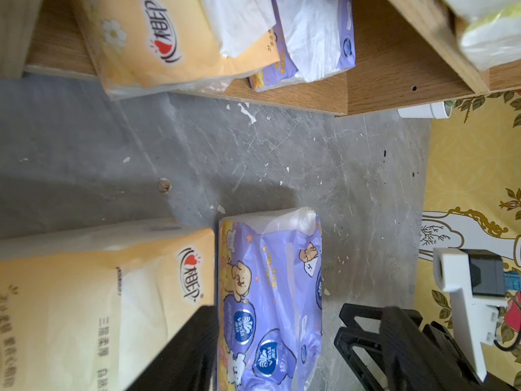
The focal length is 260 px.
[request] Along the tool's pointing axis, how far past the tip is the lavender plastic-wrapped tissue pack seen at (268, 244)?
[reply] Roughly 9.3 cm.
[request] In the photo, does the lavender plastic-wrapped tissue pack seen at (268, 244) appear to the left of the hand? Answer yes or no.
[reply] Yes.
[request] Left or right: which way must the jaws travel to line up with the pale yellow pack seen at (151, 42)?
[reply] Left.
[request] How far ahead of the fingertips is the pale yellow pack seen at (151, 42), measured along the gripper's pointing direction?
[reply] Roughly 6.8 cm.
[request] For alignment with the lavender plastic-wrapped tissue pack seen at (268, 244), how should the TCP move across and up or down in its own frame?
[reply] Left 2.0 cm, down 4.7 cm.
